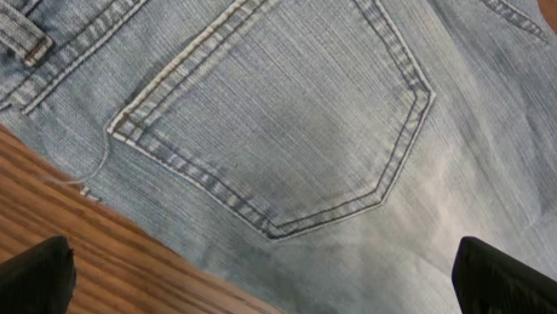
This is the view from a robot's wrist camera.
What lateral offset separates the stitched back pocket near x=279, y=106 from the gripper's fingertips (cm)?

It comes to 0.7 centimeters to the right.

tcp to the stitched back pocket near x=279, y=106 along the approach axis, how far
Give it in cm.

The stitched back pocket near x=279, y=106 is 12.7 centimeters ahead.

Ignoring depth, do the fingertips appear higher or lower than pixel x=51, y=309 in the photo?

In the photo, the fingertips appear higher than pixel x=51, y=309.

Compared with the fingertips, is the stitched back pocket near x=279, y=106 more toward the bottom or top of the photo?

The stitched back pocket near x=279, y=106 is closer to the top edge than the fingertips.

